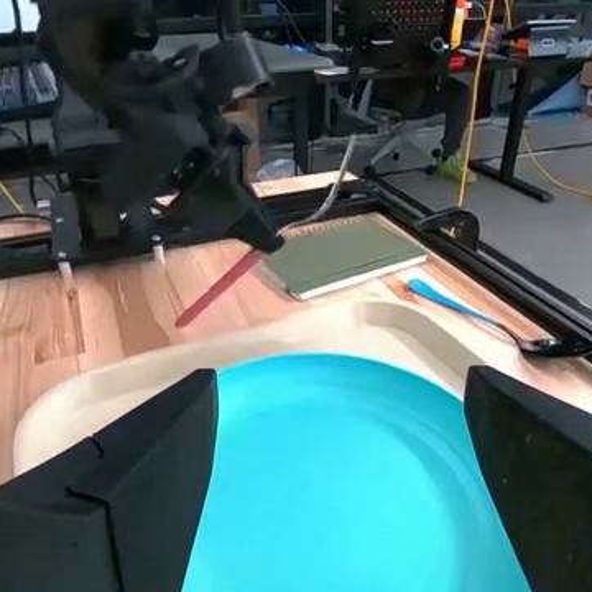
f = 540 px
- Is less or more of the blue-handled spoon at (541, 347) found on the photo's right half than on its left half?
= more
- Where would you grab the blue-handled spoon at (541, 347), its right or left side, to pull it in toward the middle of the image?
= left
